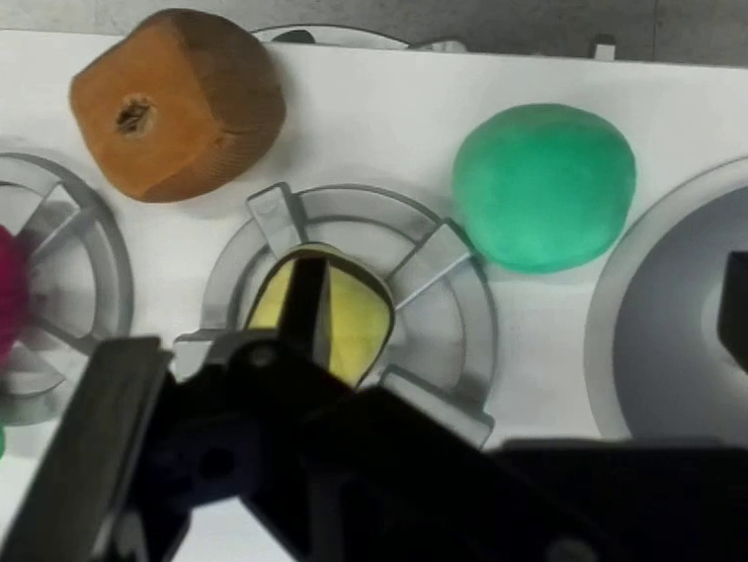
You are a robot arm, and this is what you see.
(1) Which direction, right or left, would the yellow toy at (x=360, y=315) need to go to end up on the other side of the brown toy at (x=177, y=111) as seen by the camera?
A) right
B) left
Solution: B
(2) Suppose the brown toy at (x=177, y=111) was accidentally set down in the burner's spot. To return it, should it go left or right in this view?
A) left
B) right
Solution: A
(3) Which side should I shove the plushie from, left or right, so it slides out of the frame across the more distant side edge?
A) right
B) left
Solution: A
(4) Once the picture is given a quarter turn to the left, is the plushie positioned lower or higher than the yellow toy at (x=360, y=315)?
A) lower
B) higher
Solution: B
